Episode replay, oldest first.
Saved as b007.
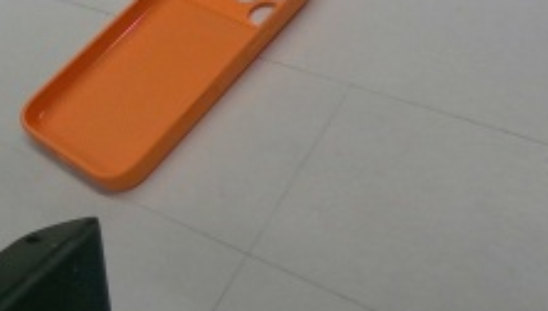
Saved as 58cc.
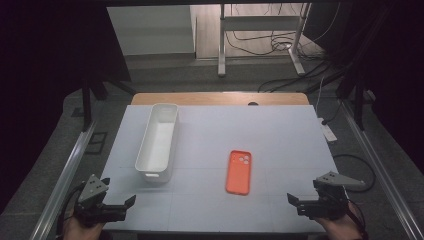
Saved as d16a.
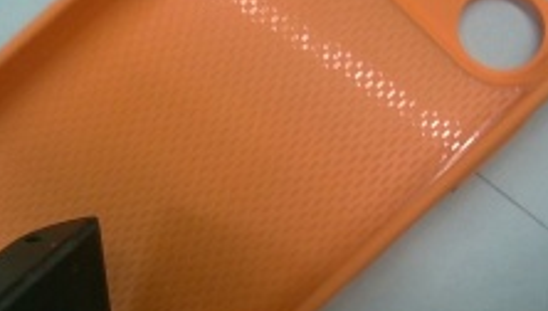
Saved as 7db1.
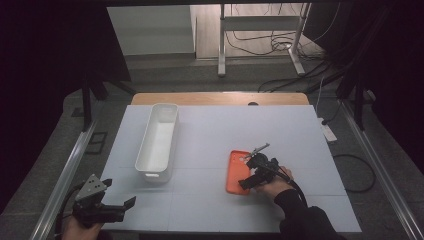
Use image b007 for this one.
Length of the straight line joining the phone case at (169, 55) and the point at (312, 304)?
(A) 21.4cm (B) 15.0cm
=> B
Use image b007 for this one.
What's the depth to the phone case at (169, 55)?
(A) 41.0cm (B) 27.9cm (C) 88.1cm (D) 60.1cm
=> B
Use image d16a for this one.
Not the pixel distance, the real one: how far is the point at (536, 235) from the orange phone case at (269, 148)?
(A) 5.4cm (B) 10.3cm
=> A
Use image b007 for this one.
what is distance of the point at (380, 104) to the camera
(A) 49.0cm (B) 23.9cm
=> B
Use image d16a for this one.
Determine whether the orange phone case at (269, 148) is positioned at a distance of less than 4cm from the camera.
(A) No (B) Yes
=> A
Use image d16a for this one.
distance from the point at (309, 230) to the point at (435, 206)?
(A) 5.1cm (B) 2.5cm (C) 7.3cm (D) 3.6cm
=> B
